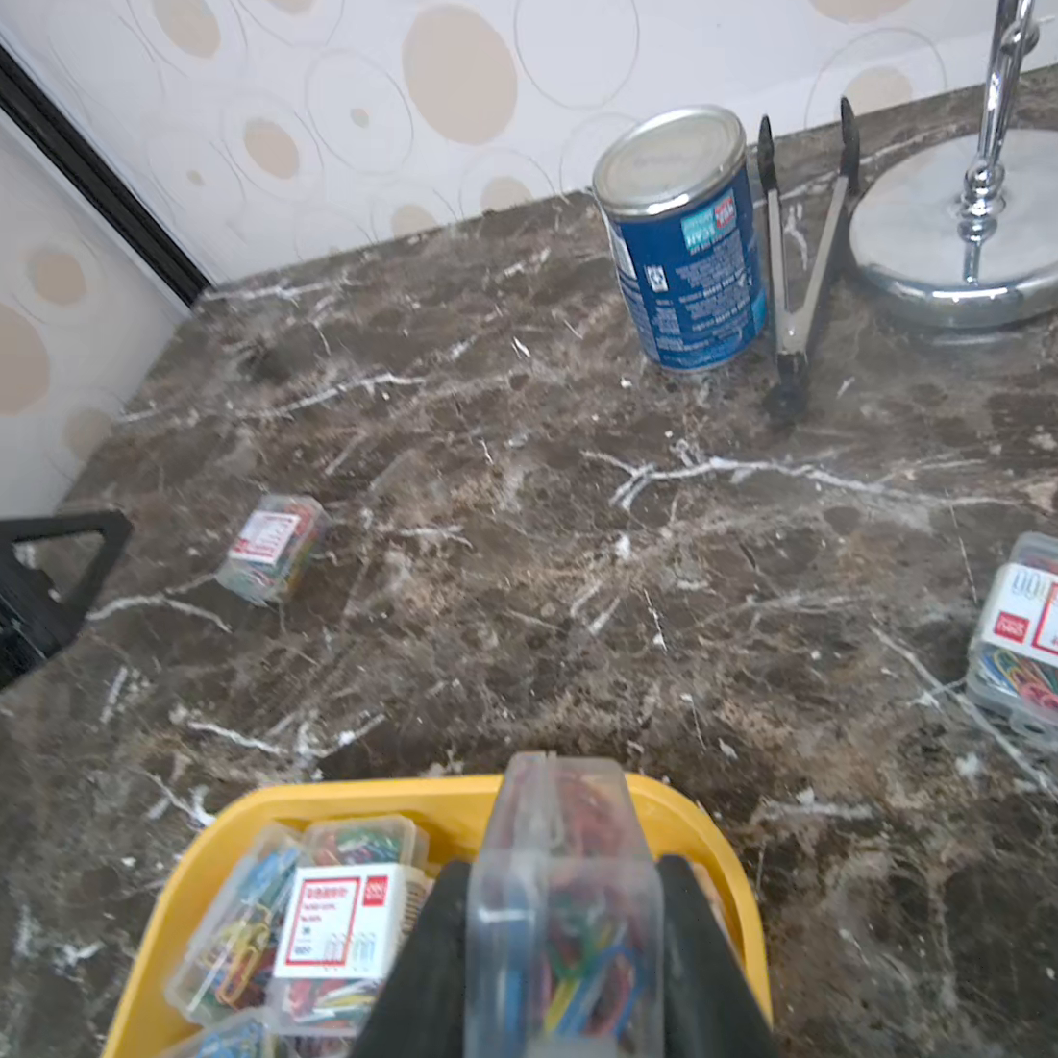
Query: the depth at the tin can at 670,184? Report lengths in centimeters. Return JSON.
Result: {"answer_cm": 33.4}
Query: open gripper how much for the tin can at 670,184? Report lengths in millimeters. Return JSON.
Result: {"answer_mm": 79}
